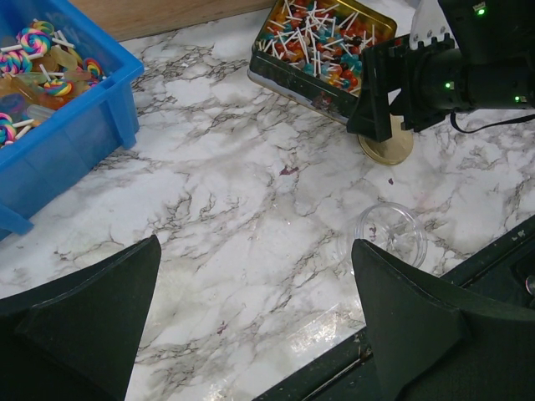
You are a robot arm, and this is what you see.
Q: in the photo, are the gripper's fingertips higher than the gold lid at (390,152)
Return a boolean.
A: false
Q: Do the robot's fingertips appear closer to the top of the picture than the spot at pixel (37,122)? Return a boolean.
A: false
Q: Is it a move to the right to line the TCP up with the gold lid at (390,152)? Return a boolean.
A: true
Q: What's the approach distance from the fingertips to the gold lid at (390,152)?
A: around 0.264 meters
